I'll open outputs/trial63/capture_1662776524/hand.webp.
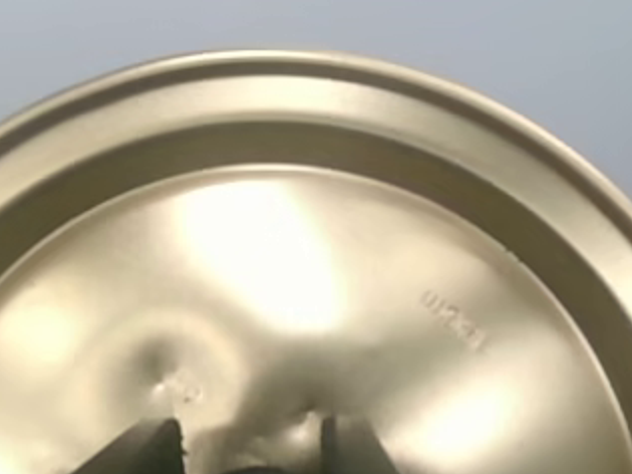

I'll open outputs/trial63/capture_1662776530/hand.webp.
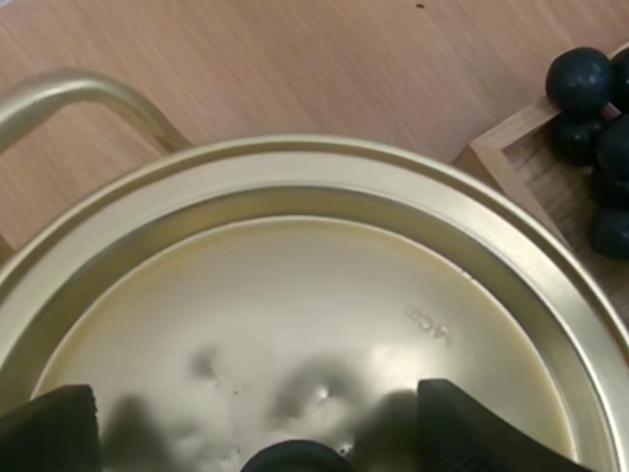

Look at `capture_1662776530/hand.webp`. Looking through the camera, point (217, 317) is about 0.132 metres away.
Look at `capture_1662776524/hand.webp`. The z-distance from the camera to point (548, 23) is 0.421 metres.
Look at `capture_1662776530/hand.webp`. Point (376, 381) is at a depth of 0.128 metres.
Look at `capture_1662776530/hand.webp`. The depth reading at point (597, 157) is 0.184 metres.
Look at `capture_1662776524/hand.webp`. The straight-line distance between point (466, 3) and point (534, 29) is 0.042 metres.
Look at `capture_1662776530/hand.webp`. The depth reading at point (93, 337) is 0.131 metres.
